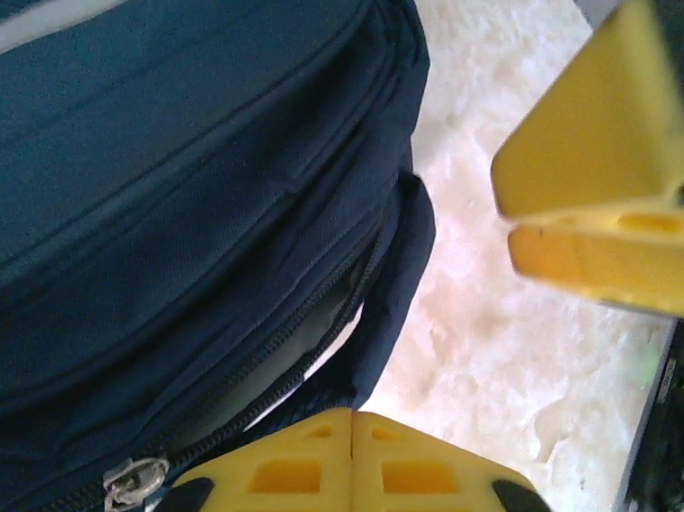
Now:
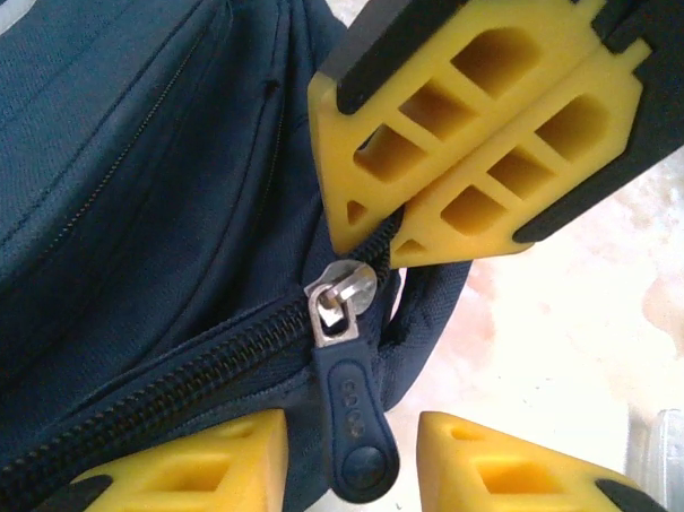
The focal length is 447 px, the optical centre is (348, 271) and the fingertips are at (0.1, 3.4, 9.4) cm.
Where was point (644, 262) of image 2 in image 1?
[563, 382]
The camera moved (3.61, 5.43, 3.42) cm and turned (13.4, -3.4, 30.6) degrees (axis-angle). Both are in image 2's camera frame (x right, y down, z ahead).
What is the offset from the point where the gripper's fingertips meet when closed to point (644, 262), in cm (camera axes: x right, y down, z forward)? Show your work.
In image 1: (563, 382)
Lens distortion: small
Without the rotation = (563, 382) rotated by (-13.4, 3.4, -30.6) degrees = (667, 353)
Shift in y = 353 - 262 = 91 px
Pixels from centre = 353 - 271 = 82 px
Depth = (focal length * move down - pixels from centre * move ahead) / shift = (447 * 5.43 - 82 * 3.42) / 91 = (2427.21 - 280.44) / 91 = 2146.77 / 91 = 23.6 cm
Right of the camera ~ 15.9 cm
Down from the camera ~ -0.5 cm
From the fingertips = (right, down, depth) - fingertips = (15.9, -0.5, 23.6) - (0.1, 3.4, 9.4) = (15.8, -3.9, 14.2) cm
Would closing now pinch that exact spot? no
